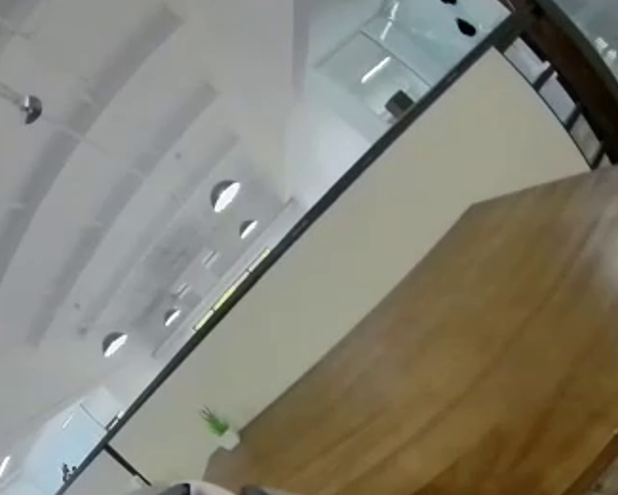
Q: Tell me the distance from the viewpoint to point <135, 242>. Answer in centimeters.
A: 422.0 centimeters
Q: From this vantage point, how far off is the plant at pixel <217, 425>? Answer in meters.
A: 0.600 meters
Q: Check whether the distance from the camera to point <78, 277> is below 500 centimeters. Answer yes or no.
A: yes
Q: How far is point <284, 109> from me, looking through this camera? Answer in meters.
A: 3.985 meters
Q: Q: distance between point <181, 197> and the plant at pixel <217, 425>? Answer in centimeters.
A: 463.9 centimeters
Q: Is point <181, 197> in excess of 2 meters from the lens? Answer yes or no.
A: yes
